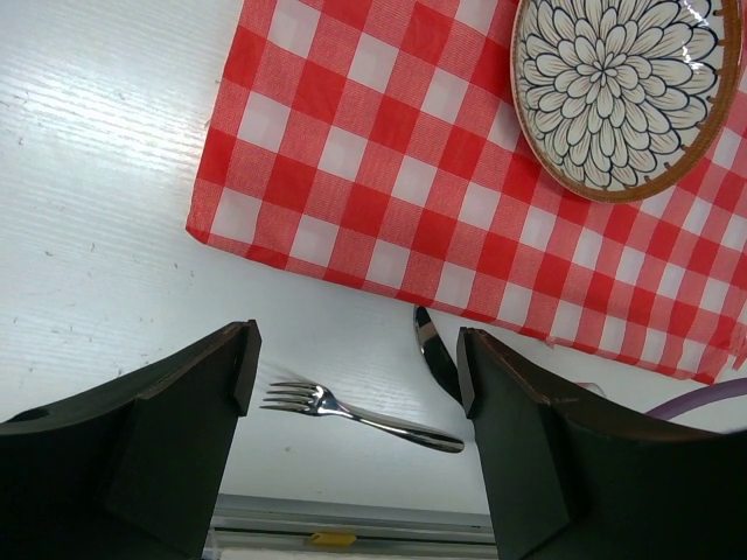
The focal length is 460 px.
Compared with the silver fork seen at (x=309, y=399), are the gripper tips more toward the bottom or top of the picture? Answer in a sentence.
The gripper tips are nearer the top of the picture than the silver fork seen at (x=309, y=399).
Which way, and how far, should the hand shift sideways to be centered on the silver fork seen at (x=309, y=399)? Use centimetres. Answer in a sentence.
The side-to-side move that centers the gripper on the silver fork seen at (x=309, y=399) is 4.5 cm left.
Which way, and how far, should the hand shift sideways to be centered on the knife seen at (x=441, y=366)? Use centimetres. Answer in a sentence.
The side-to-side move that centers the gripper on the knife seen at (x=441, y=366) is 6.2 cm right.
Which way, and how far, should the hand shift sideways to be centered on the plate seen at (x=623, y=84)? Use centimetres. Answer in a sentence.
The side-to-side move that centers the gripper on the plate seen at (x=623, y=84) is 20.5 cm right.
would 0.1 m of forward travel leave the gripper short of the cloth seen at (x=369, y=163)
Yes
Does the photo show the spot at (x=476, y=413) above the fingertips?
No.
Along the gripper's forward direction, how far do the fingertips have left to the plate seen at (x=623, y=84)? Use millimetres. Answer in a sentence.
Projected onto the approach axis, the distance from the fingertips to the plate seen at (x=623, y=84) comes to 275 mm.
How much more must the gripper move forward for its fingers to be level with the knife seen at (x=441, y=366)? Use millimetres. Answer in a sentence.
Along the tool axis, the knife seen at (x=441, y=366) sits beyond the tool tip by 108 mm.
